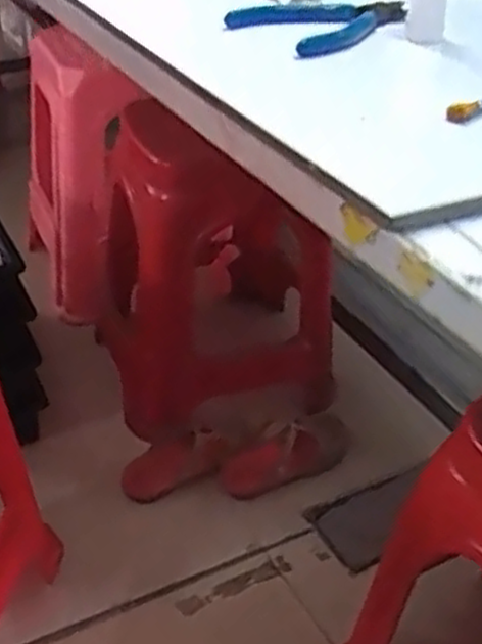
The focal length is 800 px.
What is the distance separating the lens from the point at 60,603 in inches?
43.43

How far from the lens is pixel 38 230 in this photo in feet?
5.257

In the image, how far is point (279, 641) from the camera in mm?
1026

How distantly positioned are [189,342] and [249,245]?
13.16 inches

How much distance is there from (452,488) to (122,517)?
63.3cm

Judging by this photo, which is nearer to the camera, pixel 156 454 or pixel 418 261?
pixel 418 261

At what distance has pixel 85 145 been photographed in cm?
139.2

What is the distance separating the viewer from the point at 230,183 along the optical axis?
4.316 feet

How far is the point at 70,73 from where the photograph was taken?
1.374 m

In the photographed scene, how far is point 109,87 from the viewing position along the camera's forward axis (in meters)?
1.317

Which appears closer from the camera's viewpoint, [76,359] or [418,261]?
[418,261]

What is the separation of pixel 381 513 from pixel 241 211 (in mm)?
529

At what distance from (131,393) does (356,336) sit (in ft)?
1.315

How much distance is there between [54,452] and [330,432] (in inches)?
17.53

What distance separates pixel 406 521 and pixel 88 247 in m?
0.875

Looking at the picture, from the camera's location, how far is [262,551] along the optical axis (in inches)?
44.32

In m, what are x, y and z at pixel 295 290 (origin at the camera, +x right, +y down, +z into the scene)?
(0.102, -0.058, 1.510)

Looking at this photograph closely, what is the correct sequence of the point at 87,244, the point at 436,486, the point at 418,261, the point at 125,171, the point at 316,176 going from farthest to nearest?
the point at 87,244
the point at 125,171
the point at 436,486
the point at 316,176
the point at 418,261

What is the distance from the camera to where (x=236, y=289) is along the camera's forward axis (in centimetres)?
164.0

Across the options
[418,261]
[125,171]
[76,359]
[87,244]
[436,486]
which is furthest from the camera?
[76,359]

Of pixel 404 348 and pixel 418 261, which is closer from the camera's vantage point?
pixel 418 261

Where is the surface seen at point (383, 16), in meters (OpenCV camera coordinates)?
(0.088, -0.189, 0.507)

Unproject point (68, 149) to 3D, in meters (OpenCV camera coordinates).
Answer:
(-0.307, -0.307, 1.433)
